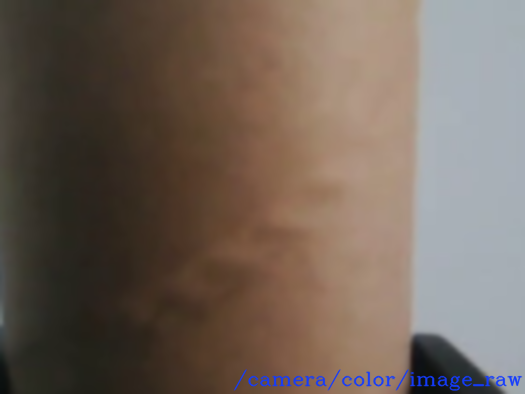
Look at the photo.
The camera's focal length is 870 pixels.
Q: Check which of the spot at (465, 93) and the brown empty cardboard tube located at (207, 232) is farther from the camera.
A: Farther: the spot at (465, 93)
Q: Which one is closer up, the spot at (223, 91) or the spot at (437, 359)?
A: The spot at (223, 91) is closer to the camera.
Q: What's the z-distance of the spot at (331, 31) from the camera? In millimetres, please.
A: Looks like 86 mm.
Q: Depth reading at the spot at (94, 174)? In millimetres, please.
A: Its depth is about 87 mm.
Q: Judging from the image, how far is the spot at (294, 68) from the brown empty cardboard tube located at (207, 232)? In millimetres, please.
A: ~18 mm
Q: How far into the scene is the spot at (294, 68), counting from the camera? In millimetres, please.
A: About 85 mm from the camera.
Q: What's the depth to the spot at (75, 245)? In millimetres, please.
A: Its depth is about 90 mm.
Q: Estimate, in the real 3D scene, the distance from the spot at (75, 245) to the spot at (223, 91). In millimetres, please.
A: They're about 23 mm apart.
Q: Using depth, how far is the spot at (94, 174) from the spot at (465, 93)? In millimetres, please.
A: Close to 500 mm.
